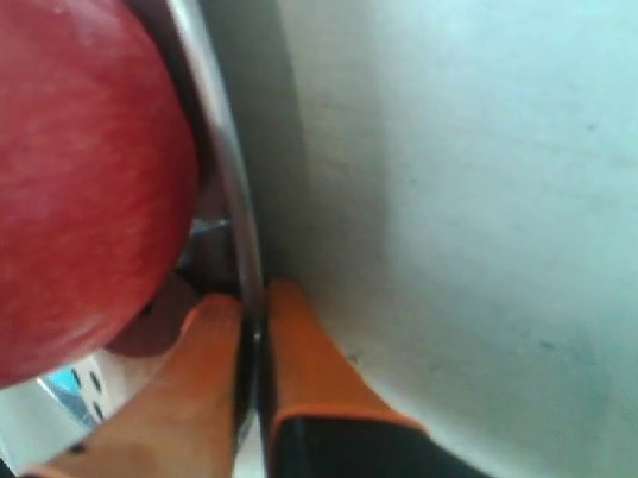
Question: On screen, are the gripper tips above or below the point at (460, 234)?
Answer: Below.

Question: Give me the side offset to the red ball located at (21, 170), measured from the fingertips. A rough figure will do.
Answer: Left 3 cm.

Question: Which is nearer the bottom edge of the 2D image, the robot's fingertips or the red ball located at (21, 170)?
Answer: The robot's fingertips.

